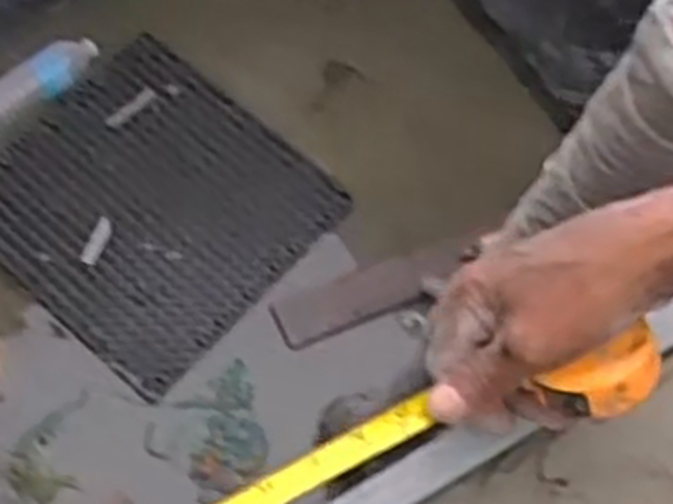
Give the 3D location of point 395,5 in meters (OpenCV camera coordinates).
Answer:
(0.100, -0.438, 2.059)

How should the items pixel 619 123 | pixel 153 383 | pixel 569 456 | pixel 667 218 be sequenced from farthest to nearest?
1. pixel 153 383
2. pixel 619 123
3. pixel 569 456
4. pixel 667 218

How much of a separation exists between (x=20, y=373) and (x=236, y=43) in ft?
2.258

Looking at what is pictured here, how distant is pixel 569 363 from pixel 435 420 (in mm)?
73

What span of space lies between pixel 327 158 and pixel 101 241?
0.452 m

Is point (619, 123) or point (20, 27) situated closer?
point (619, 123)

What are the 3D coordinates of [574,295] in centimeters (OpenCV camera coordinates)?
(10.0, 1.9, 49.7)

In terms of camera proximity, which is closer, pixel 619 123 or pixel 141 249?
pixel 619 123

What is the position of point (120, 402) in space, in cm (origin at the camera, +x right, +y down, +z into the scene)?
(-33.5, 23.2, 170.9)

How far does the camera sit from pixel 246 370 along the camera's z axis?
1762 millimetres

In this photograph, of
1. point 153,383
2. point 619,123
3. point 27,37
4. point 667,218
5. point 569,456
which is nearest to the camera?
point 667,218

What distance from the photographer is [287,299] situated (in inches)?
70.82

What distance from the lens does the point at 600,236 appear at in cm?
50.3

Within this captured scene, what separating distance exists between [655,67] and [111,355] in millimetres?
1224

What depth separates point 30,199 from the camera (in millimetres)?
1840

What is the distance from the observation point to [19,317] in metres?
1.763

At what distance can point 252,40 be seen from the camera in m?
1.976

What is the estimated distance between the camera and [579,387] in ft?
1.702

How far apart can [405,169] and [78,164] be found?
57.9 cm

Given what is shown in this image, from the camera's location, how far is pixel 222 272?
6.066 feet

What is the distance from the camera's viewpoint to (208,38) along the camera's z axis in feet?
6.447

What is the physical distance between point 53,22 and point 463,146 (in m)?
0.742

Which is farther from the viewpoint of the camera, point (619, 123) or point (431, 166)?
point (431, 166)
